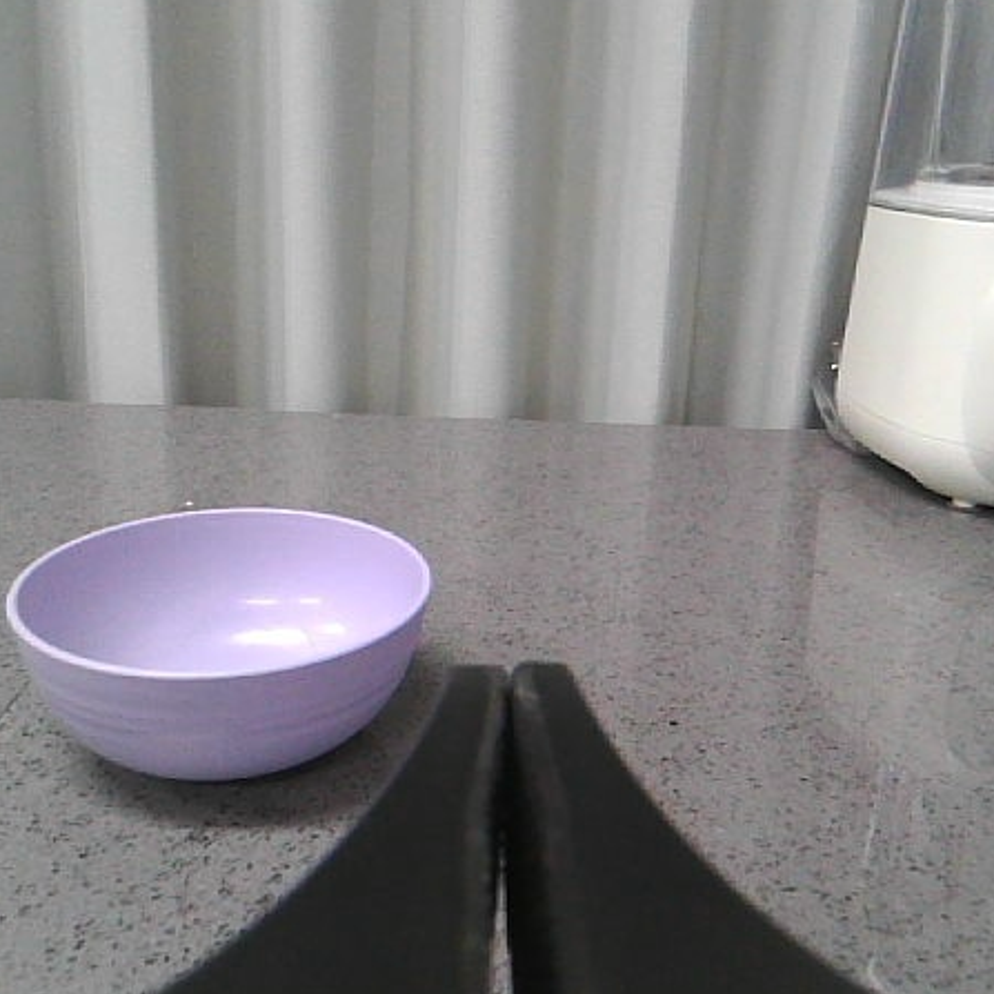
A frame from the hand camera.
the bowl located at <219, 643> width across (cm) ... 11.7
